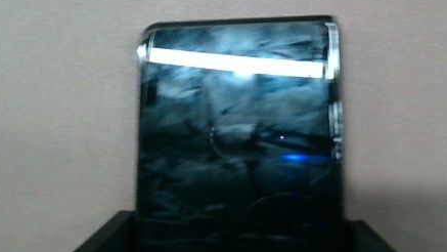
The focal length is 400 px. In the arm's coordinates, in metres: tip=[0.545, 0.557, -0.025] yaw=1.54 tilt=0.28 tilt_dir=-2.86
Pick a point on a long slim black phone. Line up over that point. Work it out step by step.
Long slim black phone: pixel (239, 127)
Spot straight below the gripper: (247, 220)
Gap right in the image: about 0.003 m
Gap up in the image: about 0.038 m
Image right, in the arm's axes = (cos(yaw), sin(yaw)) = (cos(1.54), sin(1.54)) = (0.031, 1.000)
Image up, in the arm's axes = (-sin(yaw), cos(yaw)) = (-1.000, 0.031)
Move = gap right * image right + gap up * image up = 0.003 * (0.031, 1.000) + 0.038 * (-1.000, 0.031) = (-0.038, 0.004) m
Target = tip + move = (0.545, 0.557) + (-0.038, 0.004) = (0.507, 0.561) m
Distance to move = sqrt((-0.038)^2 + 0.004^2) = 0.038 m
Lined up before moving (within 0.02 m)? 0.038 >= 0.02, so no
